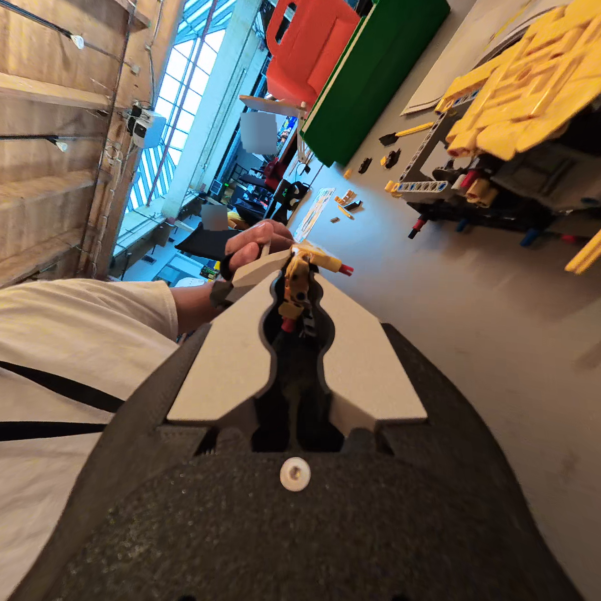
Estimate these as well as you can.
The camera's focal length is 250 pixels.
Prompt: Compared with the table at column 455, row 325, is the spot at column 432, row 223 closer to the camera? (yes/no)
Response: No

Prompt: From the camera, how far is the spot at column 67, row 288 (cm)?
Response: The z-distance from the camera to the spot at column 67, row 288 is 35.6 centimeters.

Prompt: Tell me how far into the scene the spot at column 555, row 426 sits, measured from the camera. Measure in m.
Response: The distance between the lens and the spot at column 555, row 426 is 0.097 meters.

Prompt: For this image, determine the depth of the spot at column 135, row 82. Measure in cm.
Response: Looking through the camera, the spot at column 135, row 82 is about 393.3 centimeters away.

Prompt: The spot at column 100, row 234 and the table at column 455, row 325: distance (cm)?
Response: The estimated distance from the table at column 455, row 325 to the spot at column 100, row 234 is 624.1 centimeters.

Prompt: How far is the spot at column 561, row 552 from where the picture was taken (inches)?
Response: The camera is separated from the spot at column 561, row 552 by 3.3 inches.

